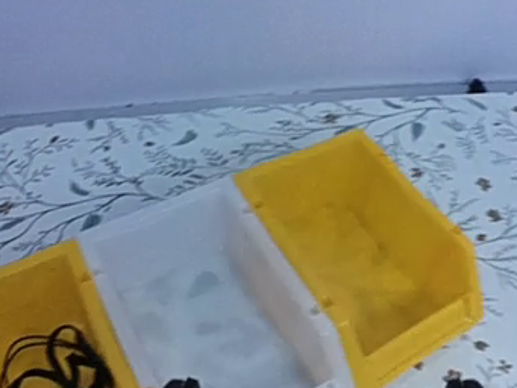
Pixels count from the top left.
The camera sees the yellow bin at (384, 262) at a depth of 425 millimetres.
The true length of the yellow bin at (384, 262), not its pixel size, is 180 millimetres.
